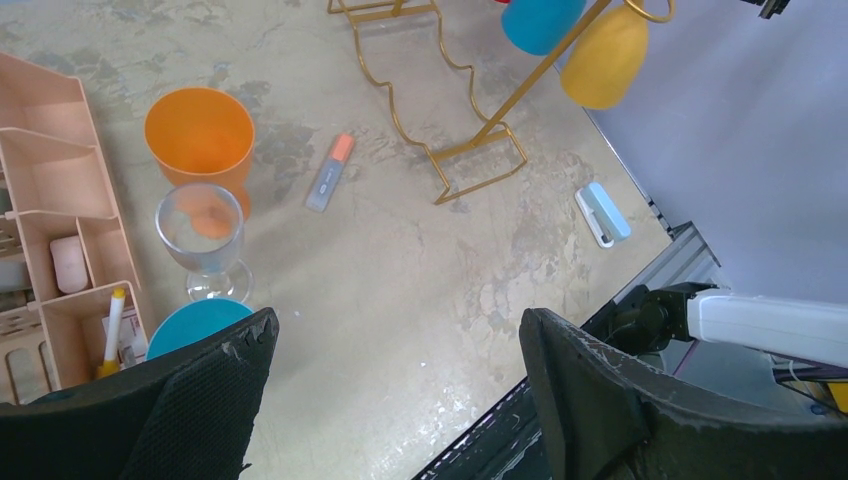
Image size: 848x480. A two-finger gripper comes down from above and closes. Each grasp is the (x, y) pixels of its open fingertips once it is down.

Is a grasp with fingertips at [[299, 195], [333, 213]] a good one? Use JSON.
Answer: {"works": false, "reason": "off_balance"}

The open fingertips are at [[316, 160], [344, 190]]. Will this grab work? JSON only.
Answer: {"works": true}

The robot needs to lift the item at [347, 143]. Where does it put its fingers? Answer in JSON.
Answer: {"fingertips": [[313, 165], [347, 180]]}

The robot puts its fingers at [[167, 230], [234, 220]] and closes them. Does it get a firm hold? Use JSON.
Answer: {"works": false, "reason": "too_narrow"}

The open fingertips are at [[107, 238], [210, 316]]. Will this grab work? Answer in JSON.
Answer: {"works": false, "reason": "slips"}

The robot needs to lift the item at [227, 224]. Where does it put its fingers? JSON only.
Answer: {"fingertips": [[146, 245], [256, 220]]}

